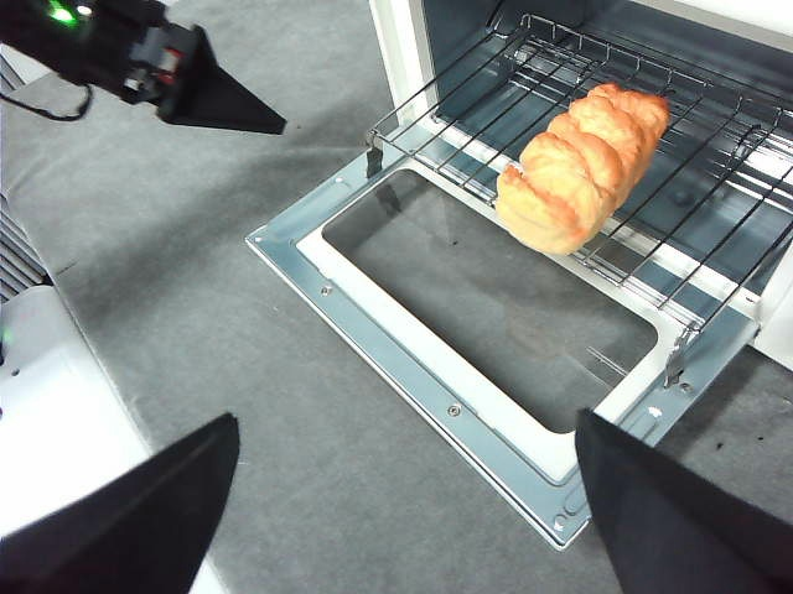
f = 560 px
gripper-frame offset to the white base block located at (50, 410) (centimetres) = 25.6 to the left, 15.1 down, 24.2 forward
